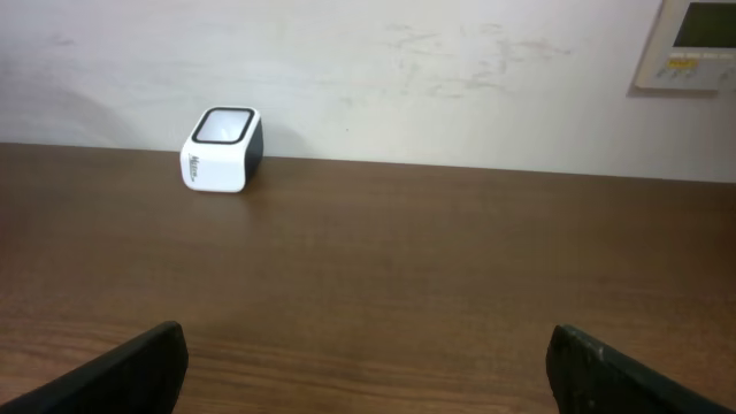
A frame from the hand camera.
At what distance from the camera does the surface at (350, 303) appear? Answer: Approximately 342 mm
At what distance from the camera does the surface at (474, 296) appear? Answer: Approximately 353 mm
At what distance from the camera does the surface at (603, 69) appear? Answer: Approximately 535 mm
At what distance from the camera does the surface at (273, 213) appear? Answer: Approximately 479 mm
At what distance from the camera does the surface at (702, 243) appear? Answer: Approximately 441 mm
